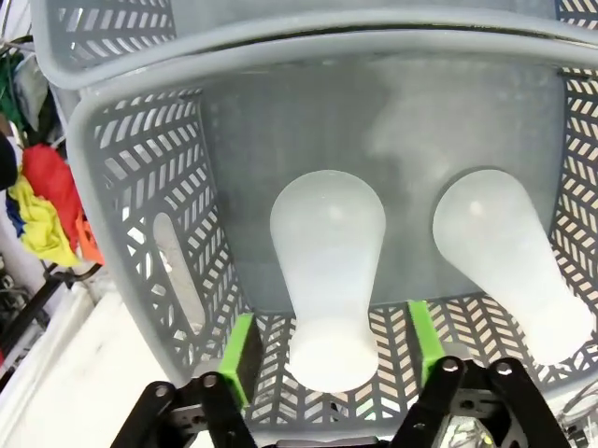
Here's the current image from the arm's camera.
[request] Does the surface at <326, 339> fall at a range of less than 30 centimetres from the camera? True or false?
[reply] True.
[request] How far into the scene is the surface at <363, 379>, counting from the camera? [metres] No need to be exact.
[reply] Around 0.13 metres.
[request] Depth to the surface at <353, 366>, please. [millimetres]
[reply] Around 132 millimetres.
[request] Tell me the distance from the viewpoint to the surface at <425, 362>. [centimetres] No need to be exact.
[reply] Around 10 centimetres.
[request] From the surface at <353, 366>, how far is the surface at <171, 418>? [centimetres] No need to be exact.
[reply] Around 8 centimetres.
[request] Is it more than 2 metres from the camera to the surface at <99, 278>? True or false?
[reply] False.
